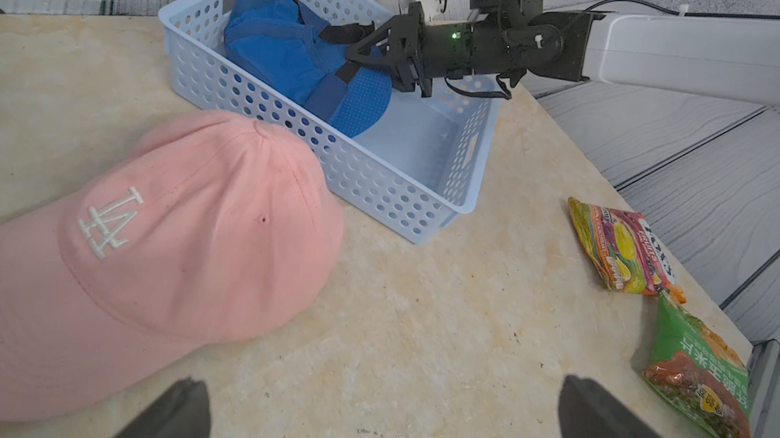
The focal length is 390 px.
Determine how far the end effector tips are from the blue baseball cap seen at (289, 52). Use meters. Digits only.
0.383
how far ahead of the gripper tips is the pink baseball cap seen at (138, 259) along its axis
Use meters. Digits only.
0.119
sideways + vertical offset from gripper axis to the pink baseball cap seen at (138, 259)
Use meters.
left 0.136, then down 0.059
